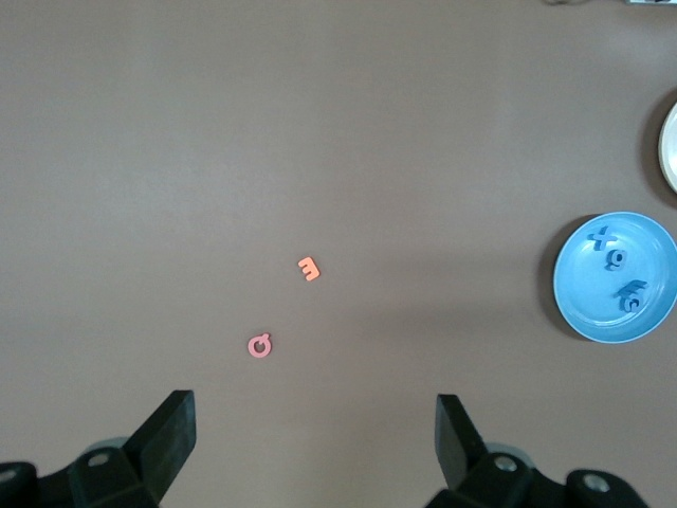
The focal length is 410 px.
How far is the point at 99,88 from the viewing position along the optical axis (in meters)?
0.568

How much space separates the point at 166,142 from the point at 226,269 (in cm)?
19.9

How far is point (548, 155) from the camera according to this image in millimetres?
609

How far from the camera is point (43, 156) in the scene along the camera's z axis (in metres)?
0.572

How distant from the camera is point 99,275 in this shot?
0.592 metres

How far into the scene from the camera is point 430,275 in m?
0.616

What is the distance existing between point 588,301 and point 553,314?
2.22 inches

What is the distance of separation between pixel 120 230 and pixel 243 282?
0.629 ft

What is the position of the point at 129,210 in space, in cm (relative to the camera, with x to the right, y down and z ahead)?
(-30.5, -7.0, 58.6)

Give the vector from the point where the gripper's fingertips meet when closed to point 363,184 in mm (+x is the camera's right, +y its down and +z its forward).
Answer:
(42, -170, 435)

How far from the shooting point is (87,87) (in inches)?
22.33

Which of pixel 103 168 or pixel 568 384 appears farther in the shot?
pixel 568 384

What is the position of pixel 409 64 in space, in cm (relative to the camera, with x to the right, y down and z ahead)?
(9.8, -28.0, 58.7)

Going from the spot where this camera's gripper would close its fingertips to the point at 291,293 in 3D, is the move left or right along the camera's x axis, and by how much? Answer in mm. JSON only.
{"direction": "left", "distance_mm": 64}

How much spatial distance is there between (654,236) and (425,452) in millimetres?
480

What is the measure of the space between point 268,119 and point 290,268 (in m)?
0.216

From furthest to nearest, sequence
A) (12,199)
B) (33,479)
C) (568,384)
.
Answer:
1. (568,384)
2. (12,199)
3. (33,479)

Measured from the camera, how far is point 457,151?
602 mm

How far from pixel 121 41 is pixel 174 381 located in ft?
1.611

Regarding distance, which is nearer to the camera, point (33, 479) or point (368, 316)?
point (33, 479)

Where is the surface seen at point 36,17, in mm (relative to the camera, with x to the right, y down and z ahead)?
(-416, -328, 556)

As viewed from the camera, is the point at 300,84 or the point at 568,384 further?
the point at 568,384

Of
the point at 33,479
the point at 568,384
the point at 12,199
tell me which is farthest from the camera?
the point at 568,384

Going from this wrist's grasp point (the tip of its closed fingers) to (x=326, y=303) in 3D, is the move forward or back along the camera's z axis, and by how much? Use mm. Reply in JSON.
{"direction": "forward", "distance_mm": 448}

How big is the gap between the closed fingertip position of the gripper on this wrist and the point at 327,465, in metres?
0.540

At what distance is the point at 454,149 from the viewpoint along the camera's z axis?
1.973ft

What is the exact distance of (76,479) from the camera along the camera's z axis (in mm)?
98
